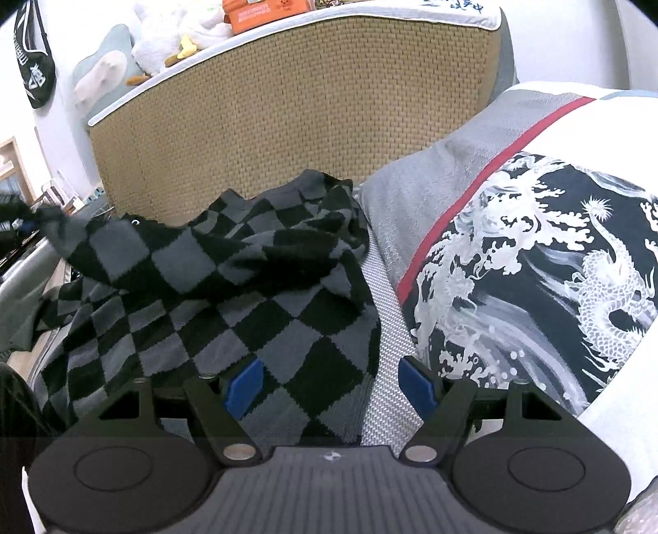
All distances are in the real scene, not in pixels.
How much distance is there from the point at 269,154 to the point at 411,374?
71.7cm

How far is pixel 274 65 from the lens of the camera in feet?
1.881

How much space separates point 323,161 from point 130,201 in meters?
0.615

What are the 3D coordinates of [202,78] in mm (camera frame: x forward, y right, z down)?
(587, -317, -537)

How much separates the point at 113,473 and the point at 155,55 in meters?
1.068

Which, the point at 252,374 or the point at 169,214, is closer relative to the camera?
the point at 252,374

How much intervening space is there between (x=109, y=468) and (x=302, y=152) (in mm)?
753

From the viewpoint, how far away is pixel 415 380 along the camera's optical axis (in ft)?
0.351

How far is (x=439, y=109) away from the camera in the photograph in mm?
610

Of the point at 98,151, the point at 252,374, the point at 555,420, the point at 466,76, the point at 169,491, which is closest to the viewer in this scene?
the point at 169,491

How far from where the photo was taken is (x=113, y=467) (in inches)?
1.67

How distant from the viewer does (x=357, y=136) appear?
668 millimetres

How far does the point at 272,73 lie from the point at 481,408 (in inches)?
30.36

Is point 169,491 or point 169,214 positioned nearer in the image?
point 169,491

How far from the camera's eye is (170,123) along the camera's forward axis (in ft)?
2.146

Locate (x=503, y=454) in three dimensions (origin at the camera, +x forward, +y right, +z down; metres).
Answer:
(0.050, 0.037, 0.034)

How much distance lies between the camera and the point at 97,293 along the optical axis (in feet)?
1.648

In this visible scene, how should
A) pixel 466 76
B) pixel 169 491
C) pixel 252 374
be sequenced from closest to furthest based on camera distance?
1. pixel 169 491
2. pixel 252 374
3. pixel 466 76

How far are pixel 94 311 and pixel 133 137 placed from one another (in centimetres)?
54.1

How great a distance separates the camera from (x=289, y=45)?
54.2 cm

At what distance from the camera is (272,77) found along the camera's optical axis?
592mm

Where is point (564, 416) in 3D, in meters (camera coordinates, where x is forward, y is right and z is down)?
(0.059, 0.064, 0.034)

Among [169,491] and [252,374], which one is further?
[252,374]
